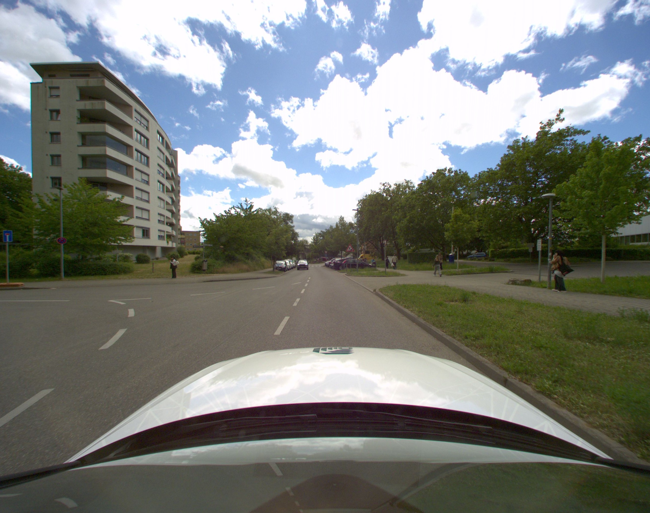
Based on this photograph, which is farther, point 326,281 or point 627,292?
point 326,281

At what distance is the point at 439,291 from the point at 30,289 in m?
20.7

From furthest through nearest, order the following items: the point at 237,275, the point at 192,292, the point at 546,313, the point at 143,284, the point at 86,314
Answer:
the point at 237,275 → the point at 143,284 → the point at 192,292 → the point at 86,314 → the point at 546,313

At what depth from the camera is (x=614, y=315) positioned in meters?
5.11

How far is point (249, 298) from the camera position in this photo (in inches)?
367

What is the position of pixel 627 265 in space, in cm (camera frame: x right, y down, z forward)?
(2495, 84, 2037)

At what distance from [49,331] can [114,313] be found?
175 centimetres

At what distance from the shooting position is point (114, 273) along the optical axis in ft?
60.6

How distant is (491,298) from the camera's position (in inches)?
303

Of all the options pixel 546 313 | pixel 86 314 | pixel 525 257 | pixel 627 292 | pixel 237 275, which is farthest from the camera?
pixel 525 257

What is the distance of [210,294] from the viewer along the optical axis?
35.0 feet

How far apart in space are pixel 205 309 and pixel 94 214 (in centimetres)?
1733

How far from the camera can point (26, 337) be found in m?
5.01

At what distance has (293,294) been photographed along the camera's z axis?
33.6 feet

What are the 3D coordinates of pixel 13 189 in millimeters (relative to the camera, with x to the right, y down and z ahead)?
(-66329, -13474, 50970)

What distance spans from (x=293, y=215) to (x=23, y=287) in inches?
2301

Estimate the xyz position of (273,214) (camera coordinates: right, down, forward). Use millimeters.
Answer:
(-15202, -11070, 66527)

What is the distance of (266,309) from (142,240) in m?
38.9

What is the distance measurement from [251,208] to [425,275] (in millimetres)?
24642

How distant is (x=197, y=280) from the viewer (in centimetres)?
1774

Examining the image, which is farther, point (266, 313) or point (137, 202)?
point (137, 202)

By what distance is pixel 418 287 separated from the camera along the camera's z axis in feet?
32.5

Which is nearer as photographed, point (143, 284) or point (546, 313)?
point (546, 313)
